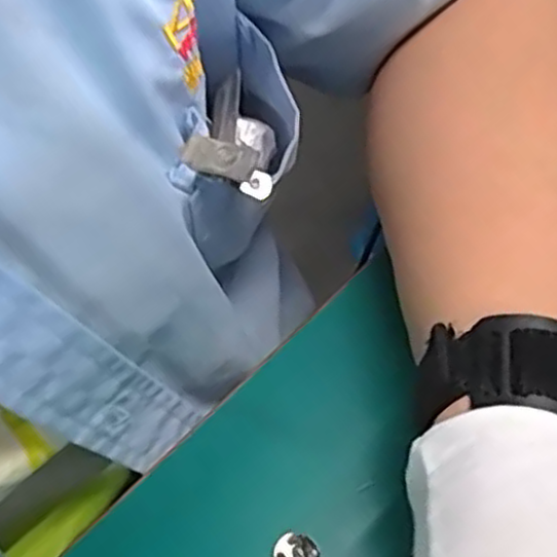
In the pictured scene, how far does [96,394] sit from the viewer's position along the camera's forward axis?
0.245 m

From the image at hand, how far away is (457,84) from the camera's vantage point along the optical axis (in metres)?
0.270

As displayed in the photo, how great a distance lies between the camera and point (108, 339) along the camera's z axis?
0.236 metres

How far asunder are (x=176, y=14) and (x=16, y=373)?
0.111 m

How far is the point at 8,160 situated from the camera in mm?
203

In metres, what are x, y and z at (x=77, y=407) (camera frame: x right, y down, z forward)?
(-0.060, 0.039, 0.241)

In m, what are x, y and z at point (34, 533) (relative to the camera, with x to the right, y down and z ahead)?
(-0.084, 0.089, 0.278)

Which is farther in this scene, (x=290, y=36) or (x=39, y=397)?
(x=290, y=36)

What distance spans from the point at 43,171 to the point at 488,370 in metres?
0.128

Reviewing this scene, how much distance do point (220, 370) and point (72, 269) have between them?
0.317 ft

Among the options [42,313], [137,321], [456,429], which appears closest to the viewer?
[456,429]

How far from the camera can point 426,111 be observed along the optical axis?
0.899 feet

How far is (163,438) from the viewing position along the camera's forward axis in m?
0.290

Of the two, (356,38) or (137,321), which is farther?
(356,38)

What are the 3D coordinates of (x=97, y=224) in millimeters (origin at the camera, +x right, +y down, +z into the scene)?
(-50, -15, 220)

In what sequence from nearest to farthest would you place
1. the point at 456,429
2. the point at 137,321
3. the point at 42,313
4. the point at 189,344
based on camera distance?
1. the point at 456,429
2. the point at 42,313
3. the point at 137,321
4. the point at 189,344

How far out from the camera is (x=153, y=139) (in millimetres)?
237

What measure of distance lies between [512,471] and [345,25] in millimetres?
174

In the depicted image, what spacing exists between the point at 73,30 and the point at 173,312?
9.0 cm

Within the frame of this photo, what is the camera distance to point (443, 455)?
0.188 metres

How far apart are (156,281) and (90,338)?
0.026 meters

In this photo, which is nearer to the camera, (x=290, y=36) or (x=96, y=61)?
(x=96, y=61)

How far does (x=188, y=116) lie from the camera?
0.828 ft
